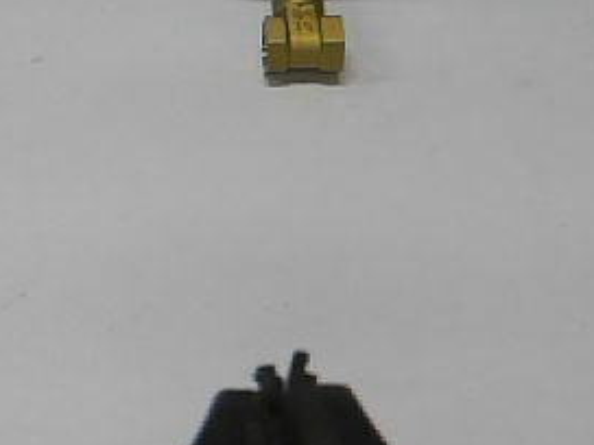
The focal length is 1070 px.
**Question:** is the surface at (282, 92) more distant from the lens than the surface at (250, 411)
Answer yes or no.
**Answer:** yes

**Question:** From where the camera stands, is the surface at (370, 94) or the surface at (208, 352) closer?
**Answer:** the surface at (208, 352)

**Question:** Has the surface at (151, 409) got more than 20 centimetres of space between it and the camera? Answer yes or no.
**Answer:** yes

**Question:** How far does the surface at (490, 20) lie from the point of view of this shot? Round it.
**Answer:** 50 centimetres

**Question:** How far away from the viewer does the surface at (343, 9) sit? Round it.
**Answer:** 50 centimetres

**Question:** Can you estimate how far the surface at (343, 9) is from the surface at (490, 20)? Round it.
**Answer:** 7 centimetres

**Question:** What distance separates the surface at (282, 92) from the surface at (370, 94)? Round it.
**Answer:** 4 centimetres

